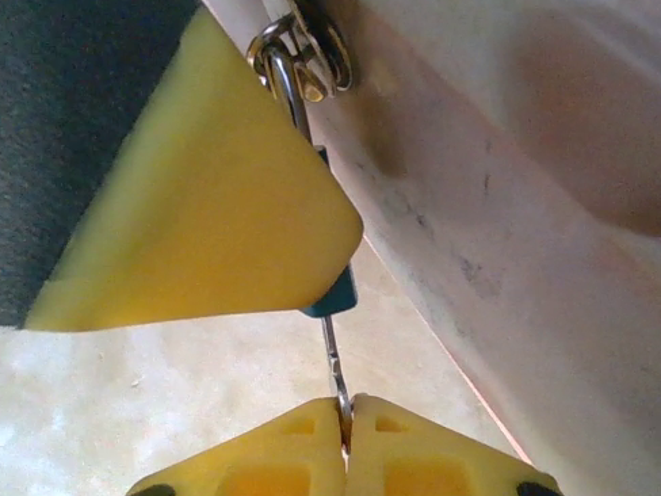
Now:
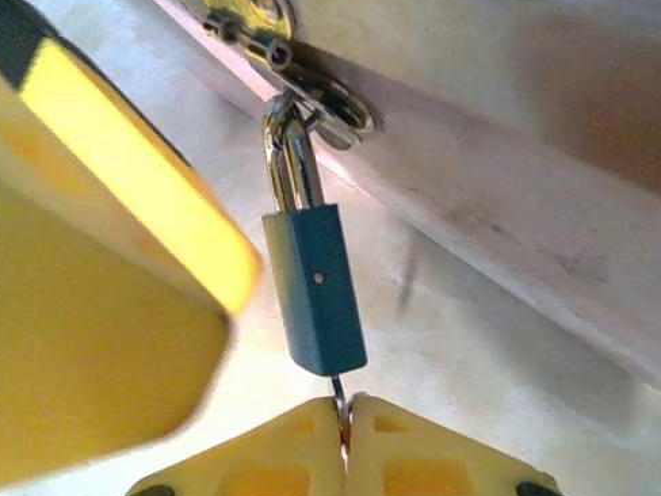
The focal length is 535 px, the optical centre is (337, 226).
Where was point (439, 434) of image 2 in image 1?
on the gripper
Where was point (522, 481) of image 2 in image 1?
on the gripper
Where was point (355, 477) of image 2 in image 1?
on the gripper
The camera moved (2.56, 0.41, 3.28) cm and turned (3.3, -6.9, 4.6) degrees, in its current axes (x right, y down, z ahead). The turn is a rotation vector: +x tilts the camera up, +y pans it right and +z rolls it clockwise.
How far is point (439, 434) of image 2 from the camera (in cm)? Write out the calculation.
Match in image 1: it moves with the camera, so can't triangulate
Depth ≈ 7.6 cm
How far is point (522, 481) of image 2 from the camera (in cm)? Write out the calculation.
Match in image 1: it moves with the camera, so can't triangulate
Depth ≈ 6.4 cm
